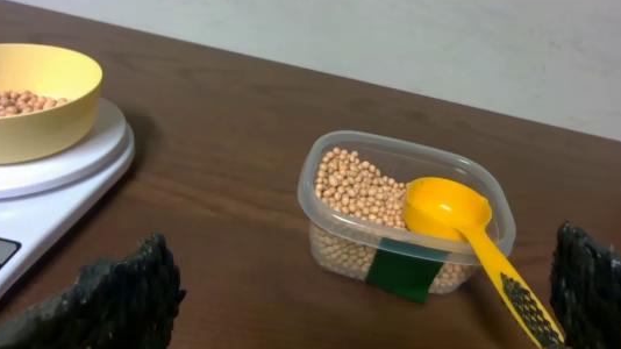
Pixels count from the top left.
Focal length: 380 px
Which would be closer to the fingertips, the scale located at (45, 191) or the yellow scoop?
The yellow scoop
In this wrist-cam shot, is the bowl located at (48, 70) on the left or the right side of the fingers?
Left
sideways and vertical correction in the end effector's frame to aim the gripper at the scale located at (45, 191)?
8.8 inches left; 2.9 inches down
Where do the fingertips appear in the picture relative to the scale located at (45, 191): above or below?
Below
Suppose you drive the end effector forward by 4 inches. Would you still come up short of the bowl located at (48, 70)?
Yes
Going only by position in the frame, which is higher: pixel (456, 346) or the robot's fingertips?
The robot's fingertips
